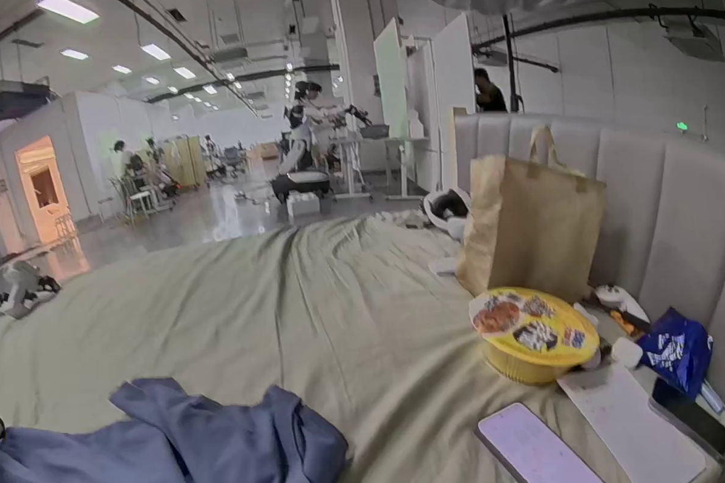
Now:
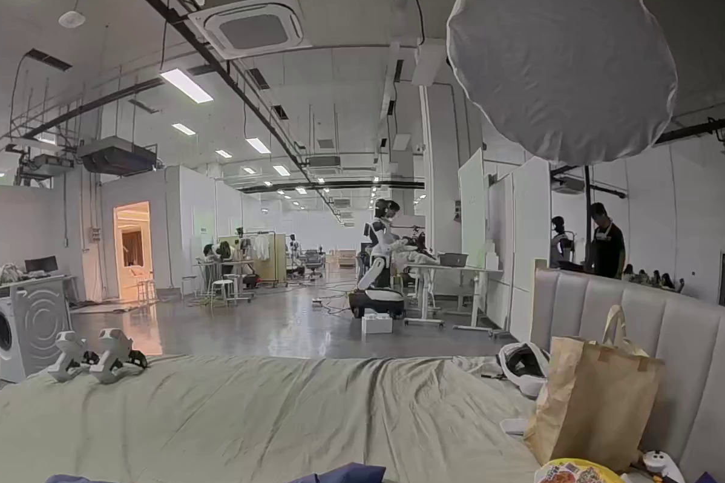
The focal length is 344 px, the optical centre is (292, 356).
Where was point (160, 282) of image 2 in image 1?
[78, 214]
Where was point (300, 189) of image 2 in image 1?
[209, 88]
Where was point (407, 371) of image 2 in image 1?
[325, 232]
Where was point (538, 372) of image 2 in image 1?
[465, 211]
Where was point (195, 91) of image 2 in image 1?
[79, 12]
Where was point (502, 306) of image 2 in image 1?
[432, 173]
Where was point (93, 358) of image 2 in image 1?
[5, 297]
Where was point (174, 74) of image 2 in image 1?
[53, 1]
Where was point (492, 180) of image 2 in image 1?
[410, 51]
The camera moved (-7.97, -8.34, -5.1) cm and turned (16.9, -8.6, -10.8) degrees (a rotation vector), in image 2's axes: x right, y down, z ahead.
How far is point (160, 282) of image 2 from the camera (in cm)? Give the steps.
Same point in image 1: (78, 214)
Lens distortion: too large to triangulate
Depth ≈ 716.4 cm
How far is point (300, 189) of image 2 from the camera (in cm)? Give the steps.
Same point in image 1: (209, 88)
Lens distortion: too large to triangulate
Depth ≈ 699.8 cm
